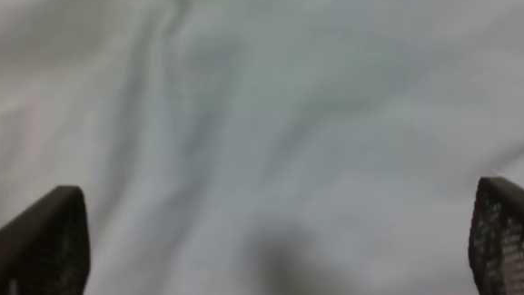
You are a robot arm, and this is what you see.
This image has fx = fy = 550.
In the wrist camera view, aligning the jaws with the white fabric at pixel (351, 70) takes a move of 3.1 centimetres right and 0.2 centimetres up.
